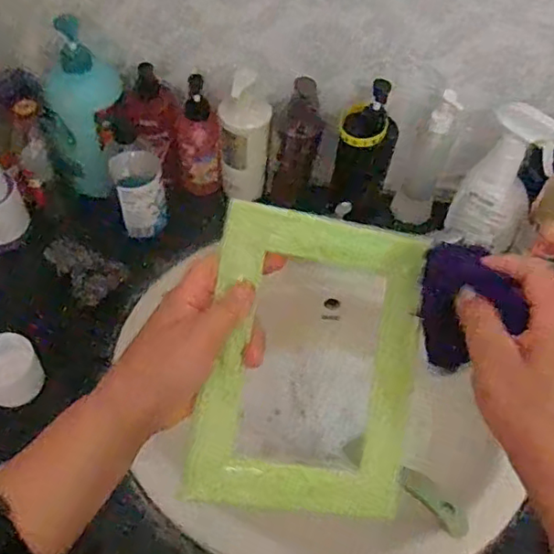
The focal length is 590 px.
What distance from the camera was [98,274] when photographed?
739 millimetres

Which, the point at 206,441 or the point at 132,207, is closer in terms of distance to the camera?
the point at 206,441

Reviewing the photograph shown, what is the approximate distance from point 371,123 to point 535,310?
1.489 feet

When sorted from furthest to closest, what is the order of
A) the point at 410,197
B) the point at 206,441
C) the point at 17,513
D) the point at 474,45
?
the point at 410,197, the point at 474,45, the point at 206,441, the point at 17,513

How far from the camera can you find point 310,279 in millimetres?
773

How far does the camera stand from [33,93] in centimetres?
73.2

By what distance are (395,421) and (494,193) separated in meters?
0.416

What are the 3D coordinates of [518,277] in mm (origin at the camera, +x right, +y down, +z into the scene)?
(148, 0, 364)

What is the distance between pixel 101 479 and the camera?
0.361 metres

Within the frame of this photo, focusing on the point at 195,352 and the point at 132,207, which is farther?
the point at 132,207

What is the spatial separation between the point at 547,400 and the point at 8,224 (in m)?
0.674

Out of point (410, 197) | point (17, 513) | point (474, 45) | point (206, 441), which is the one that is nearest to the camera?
point (17, 513)

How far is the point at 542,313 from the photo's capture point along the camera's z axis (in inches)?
13.78

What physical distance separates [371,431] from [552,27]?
52.1cm

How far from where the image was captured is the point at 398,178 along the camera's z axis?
825 millimetres

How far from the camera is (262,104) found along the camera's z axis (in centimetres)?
75.6

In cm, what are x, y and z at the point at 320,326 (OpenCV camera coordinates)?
(5.8, 6.6, 78.9)

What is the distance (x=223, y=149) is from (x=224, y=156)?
1.0cm

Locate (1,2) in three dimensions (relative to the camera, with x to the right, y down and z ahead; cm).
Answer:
(-34.3, -34.2, 73.8)

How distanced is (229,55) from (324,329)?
367mm

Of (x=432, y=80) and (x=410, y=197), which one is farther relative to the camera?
(x=410, y=197)

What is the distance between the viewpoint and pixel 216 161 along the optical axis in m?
0.811

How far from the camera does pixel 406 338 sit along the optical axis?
43.8 cm
